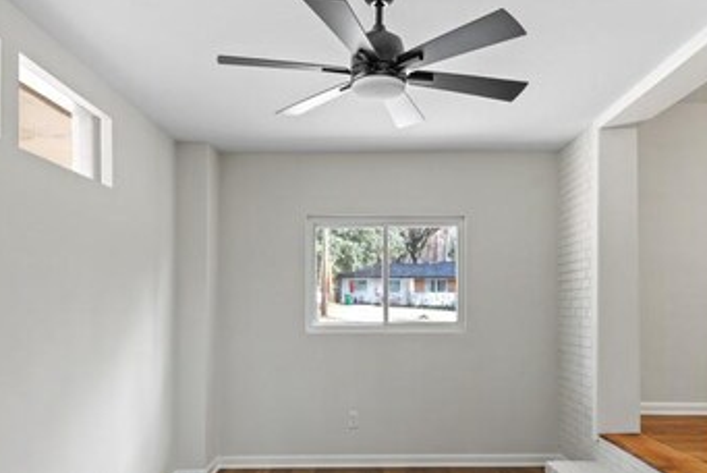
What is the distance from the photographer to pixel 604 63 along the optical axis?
11.0 ft

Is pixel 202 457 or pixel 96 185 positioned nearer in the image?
pixel 96 185

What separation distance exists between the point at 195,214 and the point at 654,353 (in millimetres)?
3771

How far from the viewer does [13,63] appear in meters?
2.66

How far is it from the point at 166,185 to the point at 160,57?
1.47 metres

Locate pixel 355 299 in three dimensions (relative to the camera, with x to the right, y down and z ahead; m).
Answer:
(0.02, 0.55, 5.19)

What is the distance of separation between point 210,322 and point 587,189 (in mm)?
2956

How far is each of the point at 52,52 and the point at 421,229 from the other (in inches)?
120

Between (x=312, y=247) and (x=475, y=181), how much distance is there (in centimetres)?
144

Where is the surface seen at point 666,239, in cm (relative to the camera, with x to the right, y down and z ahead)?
(249, 4, 498)

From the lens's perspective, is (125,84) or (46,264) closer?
(46,264)

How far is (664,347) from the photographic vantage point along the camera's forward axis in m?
4.89

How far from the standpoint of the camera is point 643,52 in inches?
127

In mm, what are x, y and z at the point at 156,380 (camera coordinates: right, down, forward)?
(-1333, 985, 4133)

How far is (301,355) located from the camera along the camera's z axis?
16.4 feet

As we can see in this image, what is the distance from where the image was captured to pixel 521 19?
2.86 meters

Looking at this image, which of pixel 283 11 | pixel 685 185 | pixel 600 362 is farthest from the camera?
pixel 685 185

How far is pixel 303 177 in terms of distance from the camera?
5.17 meters

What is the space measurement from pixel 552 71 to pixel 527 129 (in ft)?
3.68

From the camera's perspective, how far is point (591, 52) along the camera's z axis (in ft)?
10.6

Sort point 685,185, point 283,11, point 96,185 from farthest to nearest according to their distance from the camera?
point 685,185
point 96,185
point 283,11

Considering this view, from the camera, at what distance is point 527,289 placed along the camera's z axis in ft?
16.5

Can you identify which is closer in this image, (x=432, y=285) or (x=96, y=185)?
(x=96, y=185)
